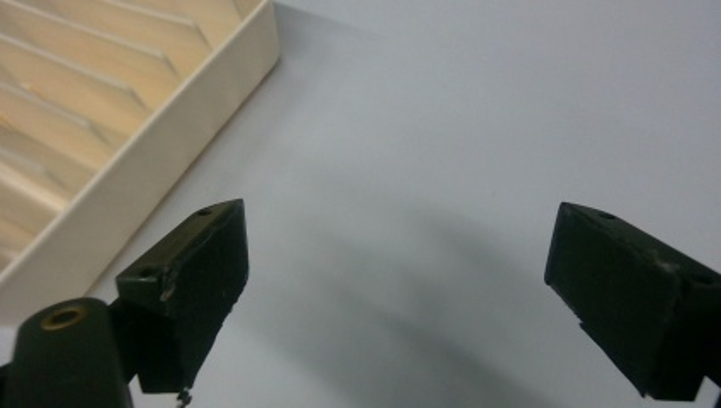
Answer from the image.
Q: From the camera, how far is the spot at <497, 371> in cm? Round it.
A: 16 centimeters
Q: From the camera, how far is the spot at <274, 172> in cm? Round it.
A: 22 centimeters
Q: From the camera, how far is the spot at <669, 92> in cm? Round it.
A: 23 centimeters
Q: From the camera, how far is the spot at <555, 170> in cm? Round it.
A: 21 centimeters
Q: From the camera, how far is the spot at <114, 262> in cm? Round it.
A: 19 centimeters
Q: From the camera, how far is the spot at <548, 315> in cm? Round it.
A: 17 centimeters
